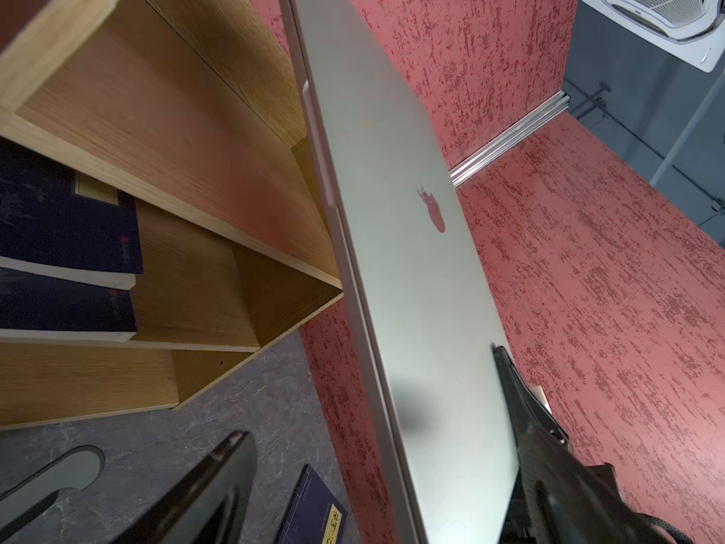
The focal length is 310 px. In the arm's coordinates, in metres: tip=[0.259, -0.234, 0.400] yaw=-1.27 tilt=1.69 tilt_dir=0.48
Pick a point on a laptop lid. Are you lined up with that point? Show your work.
Laptop lid: pixel (424, 318)
Where the gripper would land, going straight down: (387, 442)
Error right in the picture ≈ -0.005 m, ignoring height (the point only appears right of the landing spot because of the viewpoint)
Error up in the picture ≈ 0.051 m
Picture right, in the arm's axes = (cos(yaw), sin(yaw)) = (cos(-1.27), sin(-1.27)) = (0.296, -0.955)
Picture up, in the arm's axes = (-sin(yaw), cos(yaw)) = (0.955, 0.296)
Move = error right · picture right + error up · picture up = -0.005 · (0.296, -0.955) + 0.051 · (0.955, 0.296) = (0.047, 0.020) m
New position = tip + move = (0.259, -0.234) + (0.047, 0.020) = (0.306, -0.214) m
Length of the move = √(0.047² + 0.020²) = 0.051 m
Lined up (within 0.02 m)? 0.051 ≥ 0.02, so no
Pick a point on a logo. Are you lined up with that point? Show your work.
Logo: pixel (427, 197)
Where the gripper would land, going straight down: (387, 442)
Error right in the picture ≈ -0.038 m, ignoring height (the point only appears right of the landing spot because of the viewpoint)
Error up in the picture ≈ 0.141 m
Picture right, in the arm's axes = (cos(yaw), sin(yaw)) = (cos(-1.27), sin(-1.27)) = (0.296, -0.955)
Picture up, in the arm's axes = (-sin(yaw), cos(yaw)) = (0.955, 0.296)
Move = error right · picture right + error up · picture up = -0.038 · (0.296, -0.955) + 0.141 · (0.955, 0.296) = (0.123, 0.078) m
New position = tip + move = (0.259, -0.234) + (0.123, 0.078) = (0.382, -0.156) m
Length of the move = √(0.123² + 0.078²) = 0.146 m
Lined up (within 0.02 m)? 0.146 ≥ 0.02, so no
